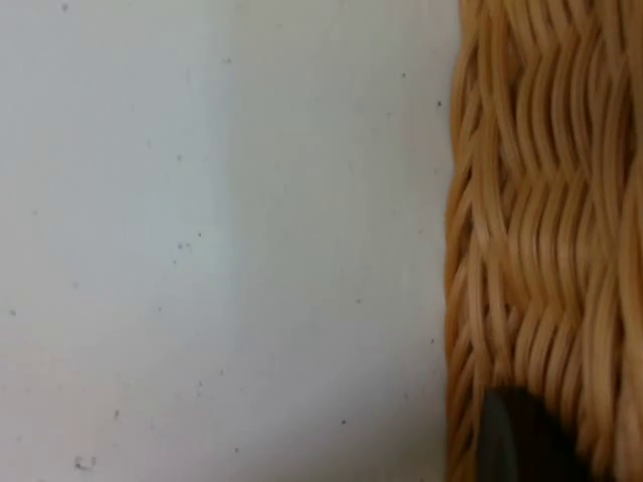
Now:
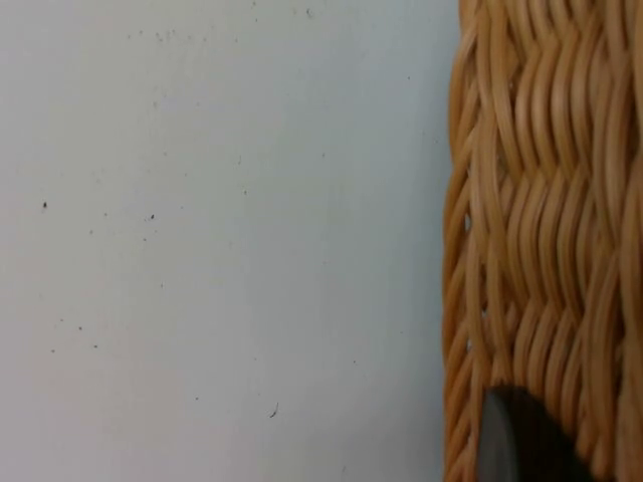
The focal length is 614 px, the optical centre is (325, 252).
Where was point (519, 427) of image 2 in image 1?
on the gripper
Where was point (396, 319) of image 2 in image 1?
out of view
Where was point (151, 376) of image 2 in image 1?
out of view
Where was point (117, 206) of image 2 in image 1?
out of view
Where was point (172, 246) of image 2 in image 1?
out of view
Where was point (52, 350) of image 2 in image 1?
out of view
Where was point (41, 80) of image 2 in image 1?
out of view
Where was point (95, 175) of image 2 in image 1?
out of view
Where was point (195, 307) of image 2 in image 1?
out of view
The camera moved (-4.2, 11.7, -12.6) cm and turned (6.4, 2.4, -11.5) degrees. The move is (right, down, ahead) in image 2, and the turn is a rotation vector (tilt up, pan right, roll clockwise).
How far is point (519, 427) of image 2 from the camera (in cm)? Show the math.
Match in image 1: it moves with the camera, so can't triangulate
Depth by eye ≈ 9.7 cm
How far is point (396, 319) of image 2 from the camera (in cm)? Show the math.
Match in image 1: out of view, so can't triangulate
Depth by eye ≈ 26.7 cm
